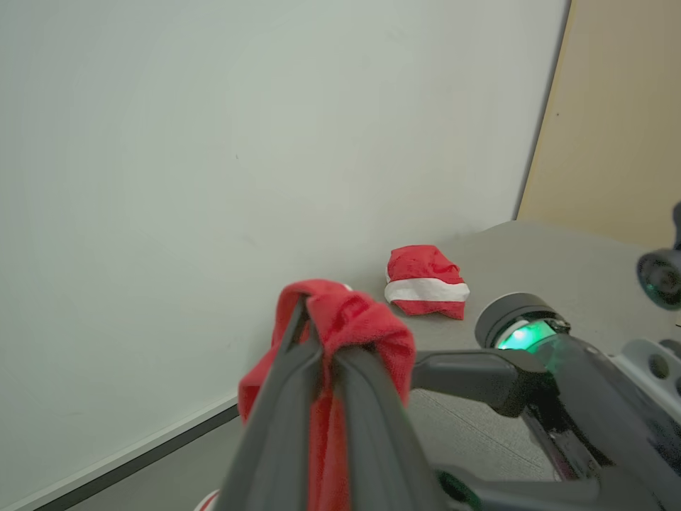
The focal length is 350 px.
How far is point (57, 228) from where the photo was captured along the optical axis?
45.3cm

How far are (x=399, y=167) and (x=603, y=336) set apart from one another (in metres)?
0.59

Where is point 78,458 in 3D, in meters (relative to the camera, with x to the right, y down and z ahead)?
(-0.464, 0.361, 0.550)

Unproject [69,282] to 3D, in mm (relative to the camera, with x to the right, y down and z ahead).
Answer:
(-403, 40, 478)

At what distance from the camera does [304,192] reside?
0.75 m

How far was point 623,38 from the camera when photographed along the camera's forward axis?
1098 mm

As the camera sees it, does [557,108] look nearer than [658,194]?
No

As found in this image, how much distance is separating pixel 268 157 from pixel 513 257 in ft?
2.31

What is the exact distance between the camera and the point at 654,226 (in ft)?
3.77

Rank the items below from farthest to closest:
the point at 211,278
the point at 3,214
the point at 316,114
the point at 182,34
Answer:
the point at 316,114 → the point at 211,278 → the point at 182,34 → the point at 3,214

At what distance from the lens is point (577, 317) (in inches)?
26.11

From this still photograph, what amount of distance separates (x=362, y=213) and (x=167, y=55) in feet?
1.78

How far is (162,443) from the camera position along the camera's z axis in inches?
26.10

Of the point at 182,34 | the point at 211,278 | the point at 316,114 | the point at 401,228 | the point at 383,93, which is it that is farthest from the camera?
the point at 401,228

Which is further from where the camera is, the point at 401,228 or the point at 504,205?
the point at 504,205

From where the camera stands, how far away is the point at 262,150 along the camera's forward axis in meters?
0.65

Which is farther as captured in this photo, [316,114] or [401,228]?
[401,228]

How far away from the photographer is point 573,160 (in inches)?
52.03

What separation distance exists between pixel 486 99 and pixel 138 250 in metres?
1.14

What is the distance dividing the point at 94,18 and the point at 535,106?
152.6cm

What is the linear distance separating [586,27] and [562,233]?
0.71 meters

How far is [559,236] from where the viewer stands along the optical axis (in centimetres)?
118.1

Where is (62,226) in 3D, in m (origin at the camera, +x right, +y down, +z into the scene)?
(-0.393, -0.043, 0.456)
